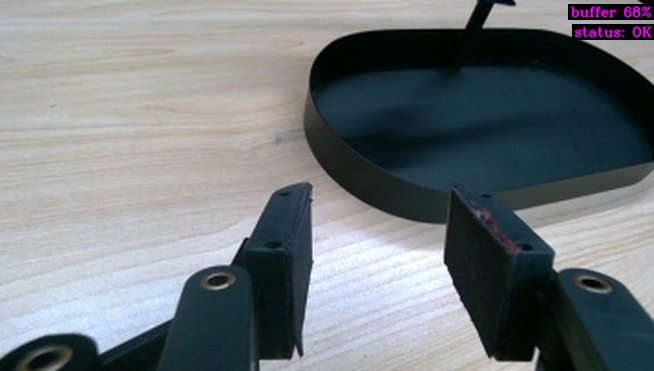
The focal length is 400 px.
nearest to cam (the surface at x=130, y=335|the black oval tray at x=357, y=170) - the surface at x=130, y=335
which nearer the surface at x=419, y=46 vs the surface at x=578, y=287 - the surface at x=578, y=287
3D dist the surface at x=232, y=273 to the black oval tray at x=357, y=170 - 15 cm
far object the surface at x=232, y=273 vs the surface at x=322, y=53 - the surface at x=322, y=53
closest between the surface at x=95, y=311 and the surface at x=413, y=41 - the surface at x=95, y=311
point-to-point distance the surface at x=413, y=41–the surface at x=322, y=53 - 9 cm
